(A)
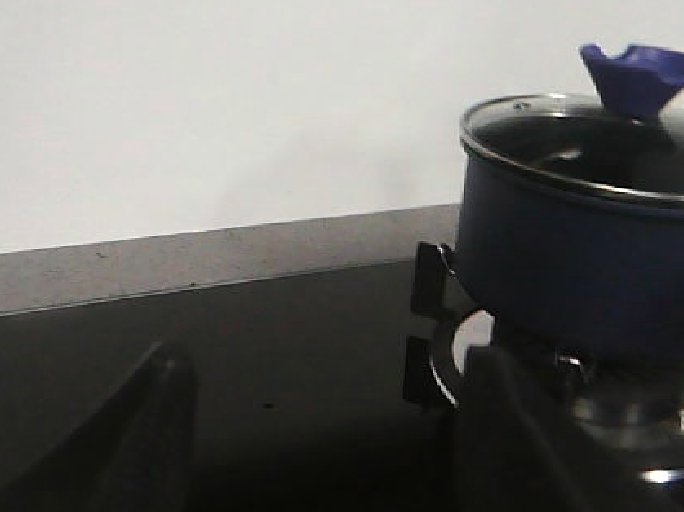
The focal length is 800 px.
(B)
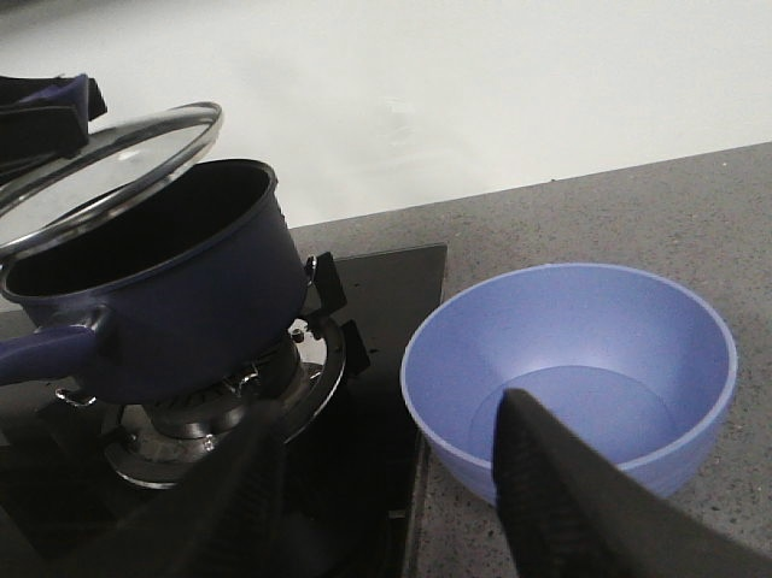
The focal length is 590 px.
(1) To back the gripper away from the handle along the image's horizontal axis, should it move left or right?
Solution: right
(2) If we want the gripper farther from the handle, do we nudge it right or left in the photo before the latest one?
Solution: left
